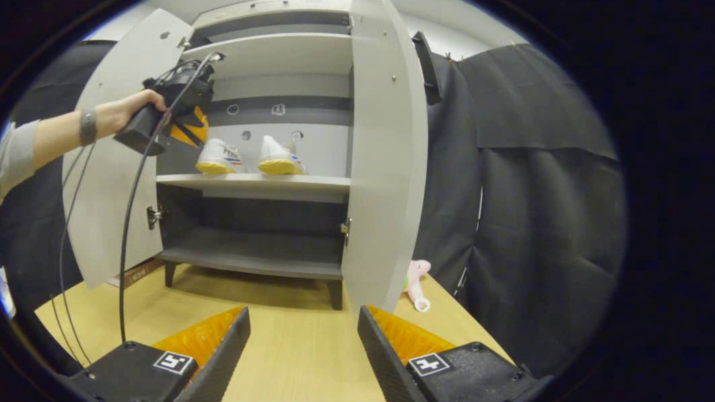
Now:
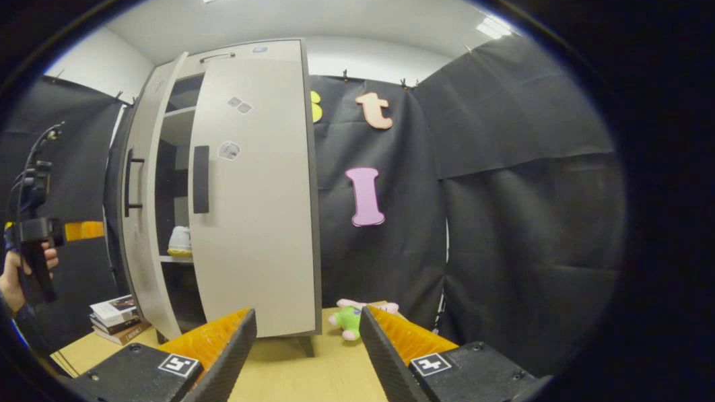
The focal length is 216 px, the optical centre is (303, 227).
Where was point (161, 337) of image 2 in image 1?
[169, 276]
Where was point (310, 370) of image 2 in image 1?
[334, 325]
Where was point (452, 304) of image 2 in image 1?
[473, 278]
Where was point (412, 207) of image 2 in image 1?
[450, 170]
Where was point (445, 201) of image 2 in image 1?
[482, 171]
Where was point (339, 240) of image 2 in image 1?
hidden
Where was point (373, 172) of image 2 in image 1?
hidden
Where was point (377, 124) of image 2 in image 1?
hidden
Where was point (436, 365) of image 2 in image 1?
on the gripper
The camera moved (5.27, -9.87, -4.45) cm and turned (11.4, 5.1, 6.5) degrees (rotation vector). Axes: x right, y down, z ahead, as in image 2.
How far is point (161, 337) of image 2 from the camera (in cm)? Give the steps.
Match in image 1: (169, 276)
Lens distortion: too large to triangulate
Depth ≈ 46.2 cm
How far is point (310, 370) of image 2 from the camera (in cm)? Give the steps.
Match in image 1: (334, 325)
Lens distortion: too large to triangulate
Depth ≈ 42.6 cm
